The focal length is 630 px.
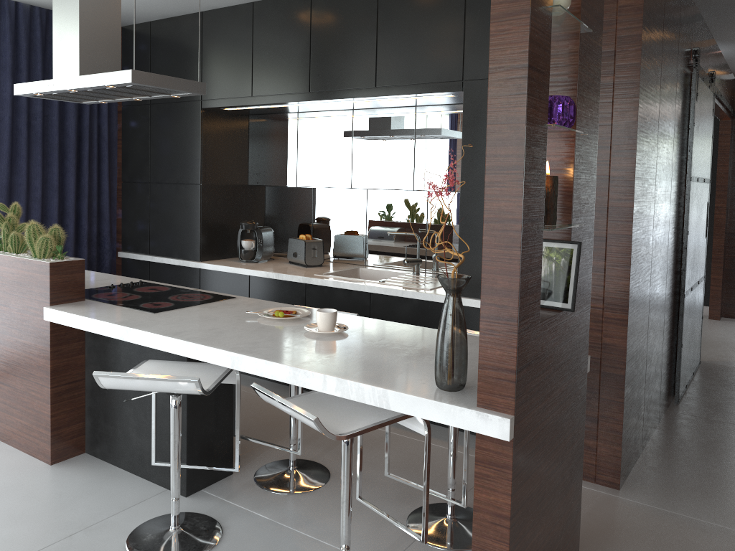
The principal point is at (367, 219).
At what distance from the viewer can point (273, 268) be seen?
4.35m

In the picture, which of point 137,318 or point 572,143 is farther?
point 137,318

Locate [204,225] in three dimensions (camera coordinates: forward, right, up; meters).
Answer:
(4.62, -1.18, -0.05)

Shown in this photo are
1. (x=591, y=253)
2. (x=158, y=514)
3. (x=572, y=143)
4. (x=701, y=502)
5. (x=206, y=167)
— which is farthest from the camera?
(x=206, y=167)

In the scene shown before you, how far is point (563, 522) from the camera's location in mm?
2141

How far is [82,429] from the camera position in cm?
312

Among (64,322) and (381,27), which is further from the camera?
(381,27)

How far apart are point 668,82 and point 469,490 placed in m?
2.31

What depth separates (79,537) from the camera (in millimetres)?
2405

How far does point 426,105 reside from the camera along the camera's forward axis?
160 inches

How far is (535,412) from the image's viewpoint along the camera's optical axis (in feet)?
6.00

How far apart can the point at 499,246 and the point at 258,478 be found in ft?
6.03

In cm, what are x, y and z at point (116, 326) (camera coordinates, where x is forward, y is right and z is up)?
(261, -103, -44)

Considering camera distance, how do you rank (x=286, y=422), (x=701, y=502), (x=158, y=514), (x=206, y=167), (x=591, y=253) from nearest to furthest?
(x=591, y=253) < (x=158, y=514) < (x=701, y=502) < (x=286, y=422) < (x=206, y=167)

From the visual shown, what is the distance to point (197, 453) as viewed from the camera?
276 centimetres

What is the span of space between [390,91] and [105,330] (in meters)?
1.99

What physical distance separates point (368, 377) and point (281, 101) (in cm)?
253

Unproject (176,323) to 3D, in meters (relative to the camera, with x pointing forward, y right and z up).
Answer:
(2.66, -0.80, -0.44)

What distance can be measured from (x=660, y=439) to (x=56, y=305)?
3207 millimetres

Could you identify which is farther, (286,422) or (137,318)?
(286,422)

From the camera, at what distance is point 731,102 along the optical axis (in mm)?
6402

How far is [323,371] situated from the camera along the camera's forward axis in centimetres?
204

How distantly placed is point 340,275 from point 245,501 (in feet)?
5.94
